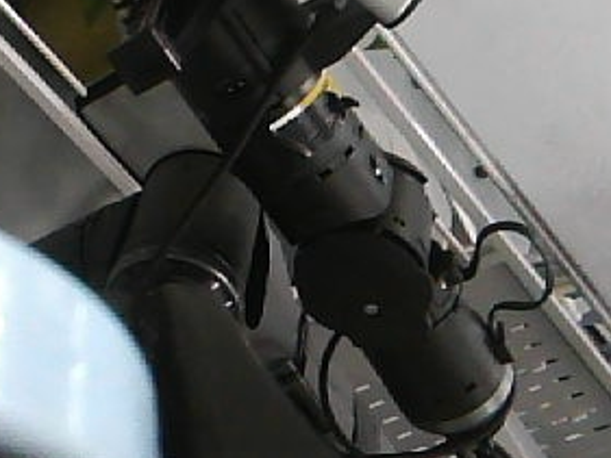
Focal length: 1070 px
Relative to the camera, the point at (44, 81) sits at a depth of 133.0 centimetres.
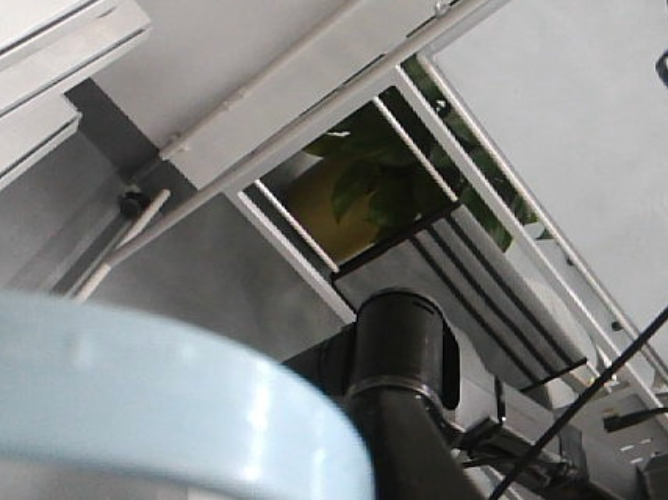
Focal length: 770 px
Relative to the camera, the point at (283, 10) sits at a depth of 148.9 centimetres.
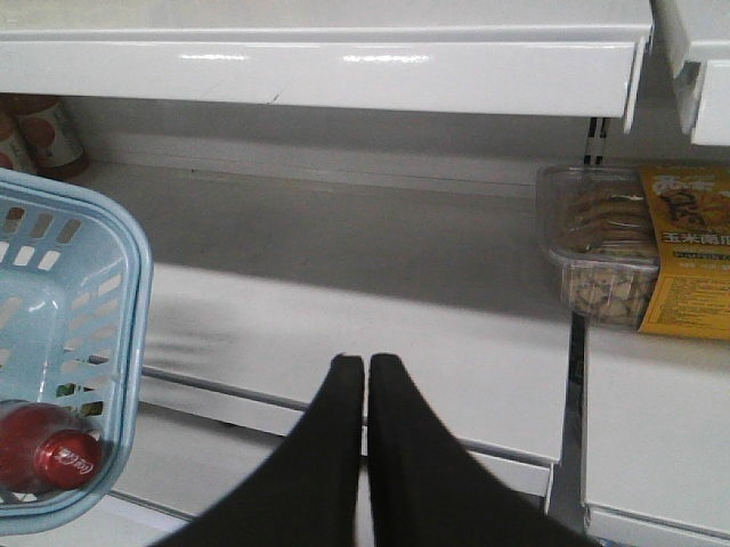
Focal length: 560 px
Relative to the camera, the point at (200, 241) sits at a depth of 68.0 centimetres.
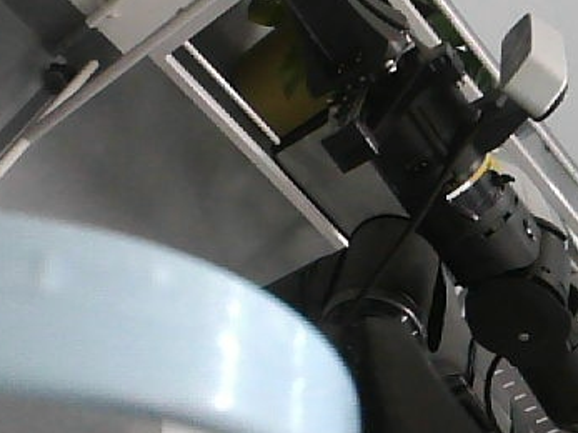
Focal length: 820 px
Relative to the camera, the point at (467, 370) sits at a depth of 49.8 centimetres.
